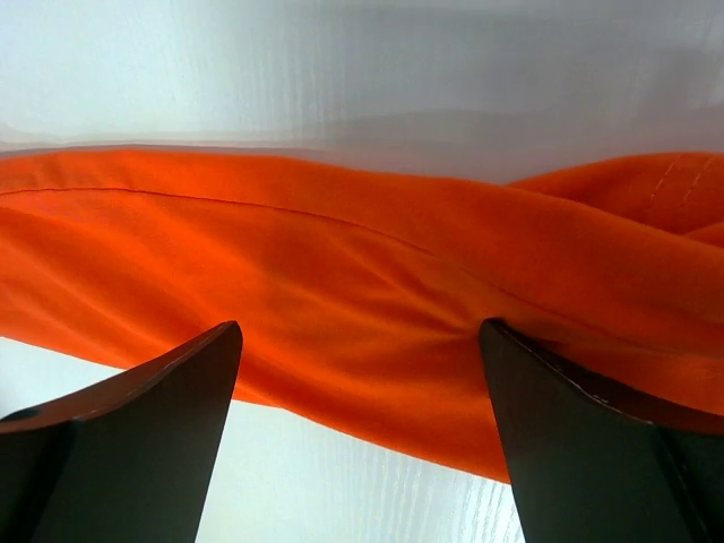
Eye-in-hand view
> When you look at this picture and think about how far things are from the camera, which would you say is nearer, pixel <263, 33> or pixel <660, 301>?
pixel <660, 301>
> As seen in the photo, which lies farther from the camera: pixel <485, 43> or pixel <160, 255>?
pixel <160, 255>
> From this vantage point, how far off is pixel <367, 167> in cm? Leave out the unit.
14.1
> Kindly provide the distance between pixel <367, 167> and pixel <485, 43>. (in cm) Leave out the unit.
4.9
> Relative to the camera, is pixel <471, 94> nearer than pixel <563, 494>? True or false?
false
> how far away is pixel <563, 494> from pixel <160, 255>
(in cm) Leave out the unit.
16.6
